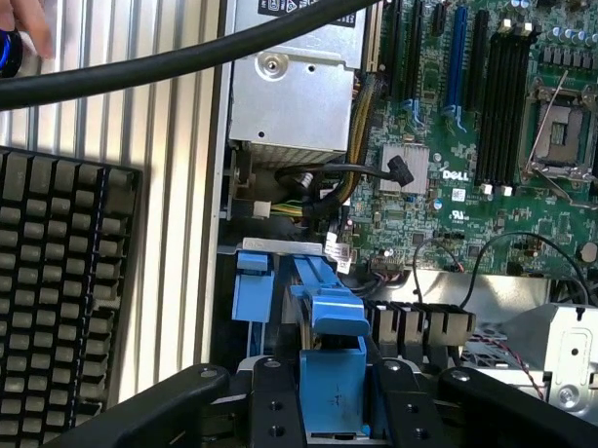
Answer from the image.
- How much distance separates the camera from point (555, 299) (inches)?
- 16 inches
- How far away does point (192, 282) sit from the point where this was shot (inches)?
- 14 inches
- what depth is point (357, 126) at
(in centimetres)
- 27 centimetres
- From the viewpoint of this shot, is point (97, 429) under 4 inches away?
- Yep
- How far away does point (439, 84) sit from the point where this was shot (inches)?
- 14 inches
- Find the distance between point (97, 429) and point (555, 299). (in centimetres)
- 46 centimetres
